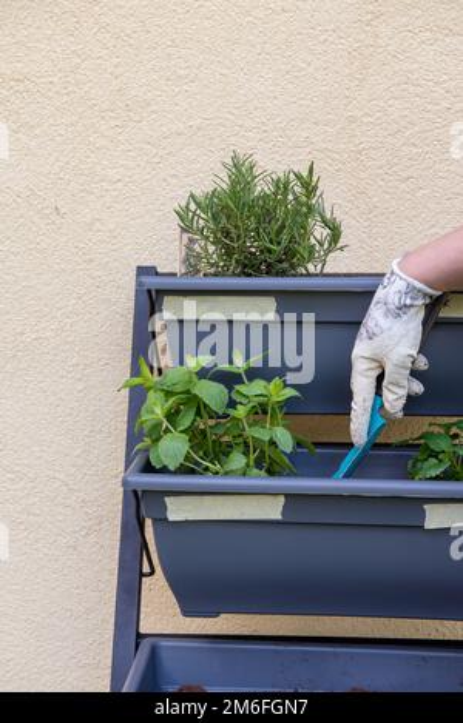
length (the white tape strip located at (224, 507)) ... 0.11 meters
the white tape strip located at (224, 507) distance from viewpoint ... 1.16 meters
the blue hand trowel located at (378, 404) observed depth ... 1.23 meters
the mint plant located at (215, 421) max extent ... 0.20 meters
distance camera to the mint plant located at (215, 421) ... 1.25 meters
